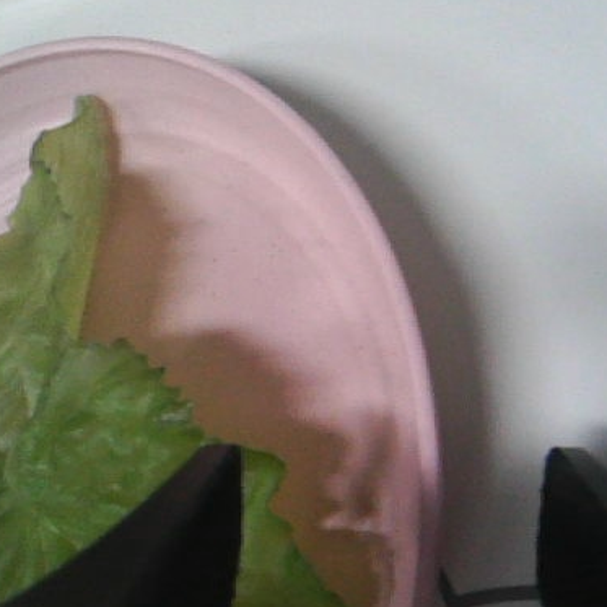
Q1. How big is the gap between the gripper tips and the pink plate?
A1. ~69 millimetres.

